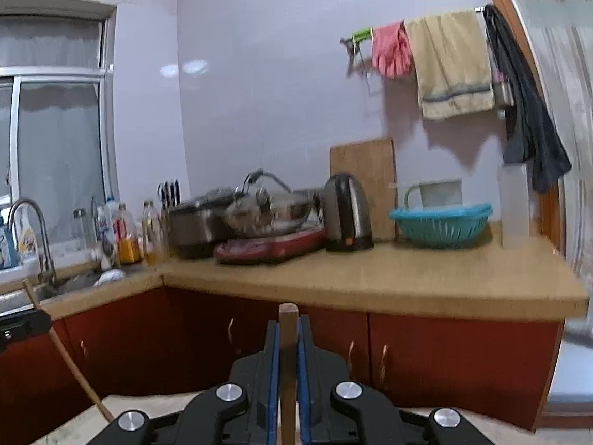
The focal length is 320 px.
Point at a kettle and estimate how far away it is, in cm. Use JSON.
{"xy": [345, 204], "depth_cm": 87.4}
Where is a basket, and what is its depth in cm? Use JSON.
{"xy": [439, 227], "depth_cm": 73.8}
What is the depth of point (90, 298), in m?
0.804
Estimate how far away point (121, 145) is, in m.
1.418
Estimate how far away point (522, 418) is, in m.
0.411
